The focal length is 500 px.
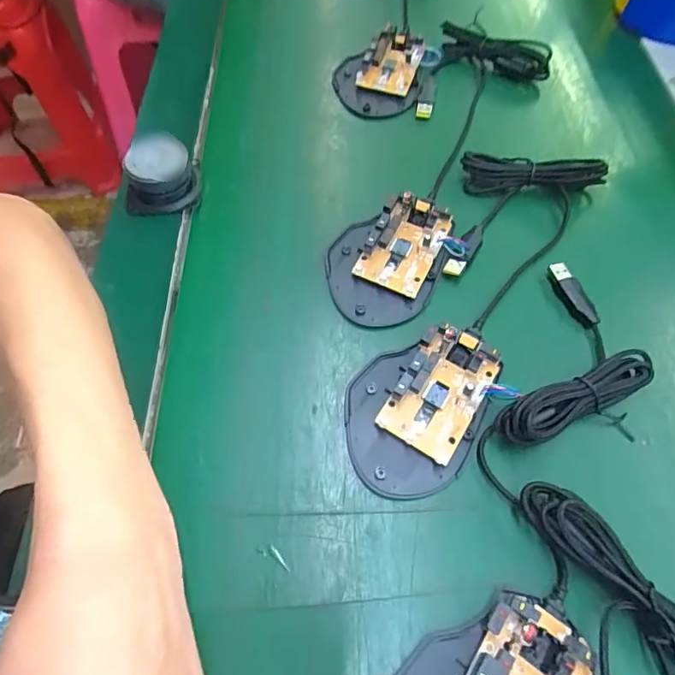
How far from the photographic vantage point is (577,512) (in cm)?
23.4

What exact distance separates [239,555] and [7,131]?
1.474m

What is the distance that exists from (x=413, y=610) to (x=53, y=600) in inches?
6.01

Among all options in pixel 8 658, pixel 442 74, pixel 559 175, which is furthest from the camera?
pixel 442 74

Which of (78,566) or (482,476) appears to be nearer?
(78,566)

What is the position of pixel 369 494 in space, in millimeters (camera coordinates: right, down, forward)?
(16, 81, 260)

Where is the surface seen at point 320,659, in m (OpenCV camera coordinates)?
(-0.008, 0.143, 0.224)

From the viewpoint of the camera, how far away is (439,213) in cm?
33.7

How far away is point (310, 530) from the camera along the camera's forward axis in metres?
0.249

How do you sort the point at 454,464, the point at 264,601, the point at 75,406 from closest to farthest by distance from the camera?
1. the point at 75,406
2. the point at 264,601
3. the point at 454,464

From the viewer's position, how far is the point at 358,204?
38.4 centimetres

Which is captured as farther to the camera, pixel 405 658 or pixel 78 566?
pixel 405 658

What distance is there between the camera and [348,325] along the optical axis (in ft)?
1.013

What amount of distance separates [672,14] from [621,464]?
16.97 inches

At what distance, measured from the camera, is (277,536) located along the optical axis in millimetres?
247

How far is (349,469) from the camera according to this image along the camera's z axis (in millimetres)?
267

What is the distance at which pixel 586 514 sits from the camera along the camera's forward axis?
0.767 feet

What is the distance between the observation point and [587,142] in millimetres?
394

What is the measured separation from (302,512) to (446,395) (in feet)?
0.327

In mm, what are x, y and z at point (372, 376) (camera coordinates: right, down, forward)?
(20, 23, 290)

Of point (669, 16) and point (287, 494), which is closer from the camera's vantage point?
point (287, 494)

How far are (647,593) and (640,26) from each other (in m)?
0.489

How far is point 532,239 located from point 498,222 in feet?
0.085
